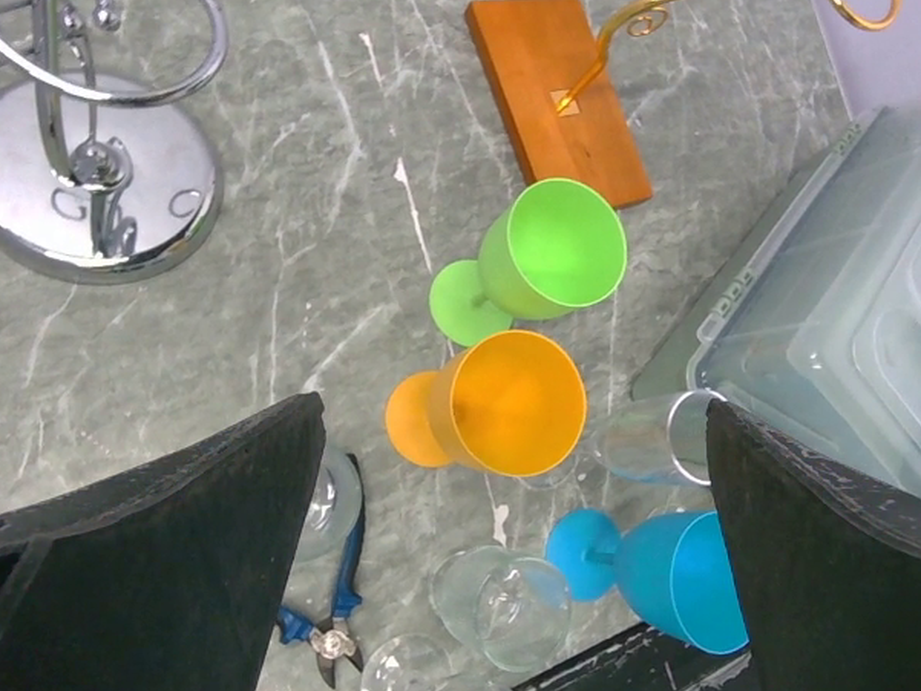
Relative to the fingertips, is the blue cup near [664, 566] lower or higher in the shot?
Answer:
Lower.
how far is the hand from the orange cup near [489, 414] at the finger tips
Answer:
0.307m.
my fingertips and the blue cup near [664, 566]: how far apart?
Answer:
0.296m.
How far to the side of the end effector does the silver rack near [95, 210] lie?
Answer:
Left: 0.285m.
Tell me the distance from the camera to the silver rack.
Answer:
0.426m.
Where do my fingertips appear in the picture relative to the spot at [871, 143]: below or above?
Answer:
Below.
